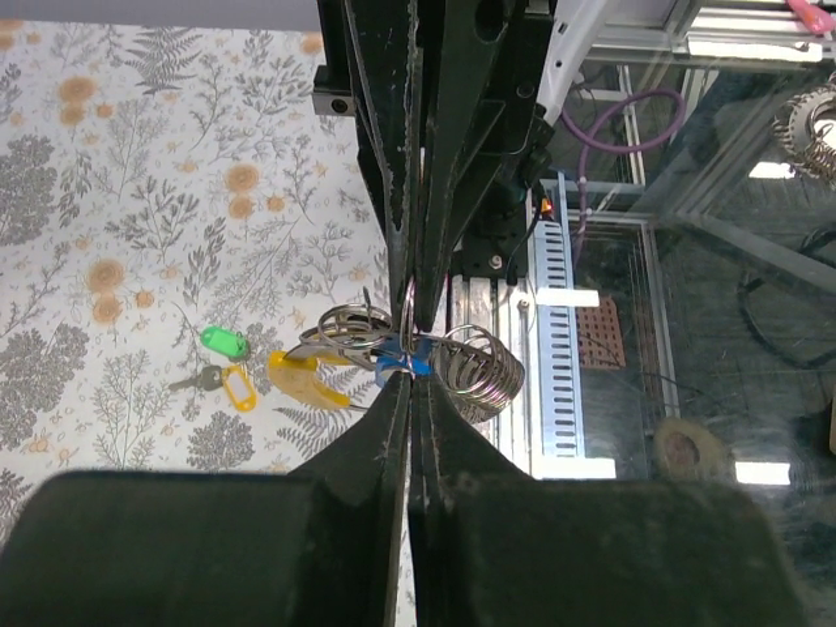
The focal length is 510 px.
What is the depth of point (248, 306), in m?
0.53
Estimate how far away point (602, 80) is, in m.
0.67
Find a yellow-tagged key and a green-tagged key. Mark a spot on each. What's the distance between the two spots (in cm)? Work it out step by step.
Yellow-tagged key: at (239, 388), depth ~ 49.5 cm
Green-tagged key: at (227, 342), depth ~ 50.7 cm
Offset across the image ~ 4.7 cm
Depth offset = 50.7 - 49.5 = 1.2 cm
Distance = sqrt(offset across the image**2 + depth offset**2) = sqrt(4.7**2 + 1.2**2) = 4.9 cm
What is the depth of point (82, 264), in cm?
54.4
